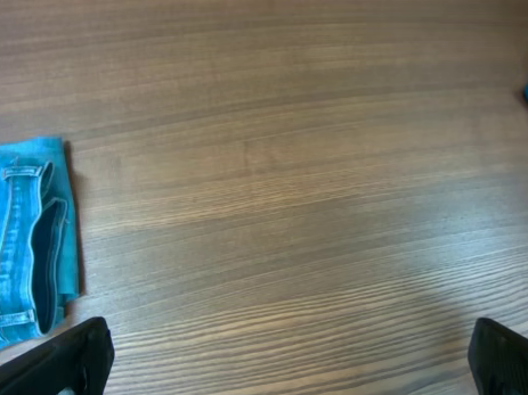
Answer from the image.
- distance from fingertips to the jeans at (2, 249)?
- 41.5 centimetres
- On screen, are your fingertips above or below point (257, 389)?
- above
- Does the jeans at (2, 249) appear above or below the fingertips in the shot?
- above
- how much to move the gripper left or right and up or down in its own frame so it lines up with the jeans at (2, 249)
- left by 30.2 centimetres / down by 13.6 centimetres
